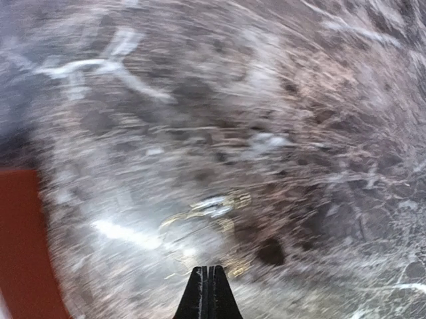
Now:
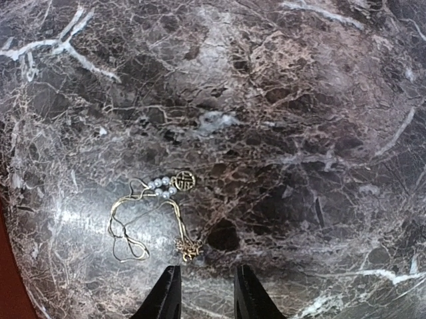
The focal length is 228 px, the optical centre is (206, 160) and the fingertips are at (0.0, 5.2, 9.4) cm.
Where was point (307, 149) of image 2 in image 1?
[353, 168]
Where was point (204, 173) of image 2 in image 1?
[256, 192]
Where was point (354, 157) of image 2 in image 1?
[394, 175]
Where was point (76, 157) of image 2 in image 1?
[125, 175]
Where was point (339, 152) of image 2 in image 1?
[380, 170]
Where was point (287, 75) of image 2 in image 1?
[331, 96]
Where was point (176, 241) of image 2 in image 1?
[227, 256]
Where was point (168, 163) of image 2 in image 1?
[221, 183]
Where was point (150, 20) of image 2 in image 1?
[199, 43]
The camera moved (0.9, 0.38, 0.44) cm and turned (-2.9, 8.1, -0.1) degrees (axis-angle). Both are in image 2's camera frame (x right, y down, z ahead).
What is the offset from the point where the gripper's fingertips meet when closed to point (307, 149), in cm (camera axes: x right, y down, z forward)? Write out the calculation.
In image 1: (353, 168)
Lens distortion: too large to triangulate
Depth: about 9.9 cm
Right of the camera: about 4.7 cm
Down from the camera: about -0.5 cm
Offset = (right, down, depth) - fingertips = (4.7, -0.5, 9.9) - (0.0, 5.2, 9.4) = (4.7, -5.7, 0.5) cm
Between the fingers? no
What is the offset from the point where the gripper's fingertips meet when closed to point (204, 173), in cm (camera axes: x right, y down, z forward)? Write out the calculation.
In image 1: (256, 192)
Lens distortion: small
Corrected for the turn = (256, 192) rotated by (2.9, -8.1, 0.1) degrees = (223, 180)
Shift in x = 223 - 204 = 19 px
Pixels from centre = 223 - 206 = 17 px
Depth = (focal length * move right - pixels from centre * move ahead) / shift = (228 * 0.9 - 17 * 0.44) / 19 = (205.2 - 7.48) / 19 = 197.72 / 19 = 10.4 cm
Right of the camera = (x - centre x) * depth / focal length = (204 - 206) * 10.4 / 228 = -0.1 cm
Down from the camera = (y - centre y) * depth / focal length = (173 - 160) * 10.4 / 228 = 0.6 cm
Offset = (right, down, depth) - fingertips = (-0.1, 0.6, 10.4) - (0.0, 5.2, 9.4) = (-0.1, -4.6, 1.0) cm
Between the fingers? no
